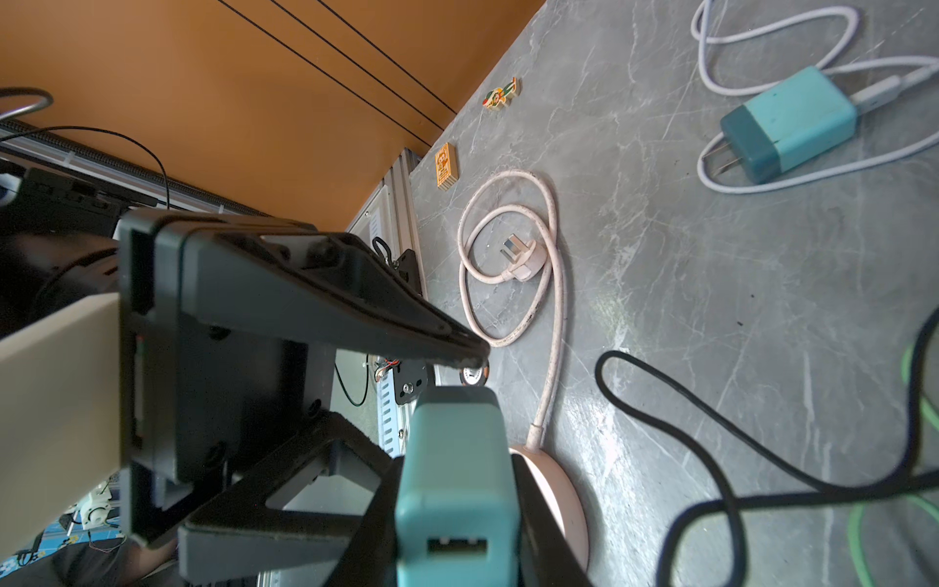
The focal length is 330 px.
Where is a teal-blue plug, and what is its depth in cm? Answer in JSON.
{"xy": [458, 514], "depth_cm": 6.9}
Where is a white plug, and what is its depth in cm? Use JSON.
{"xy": [526, 255], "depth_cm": 29.3}
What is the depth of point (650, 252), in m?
0.24
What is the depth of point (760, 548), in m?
0.17
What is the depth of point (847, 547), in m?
0.15
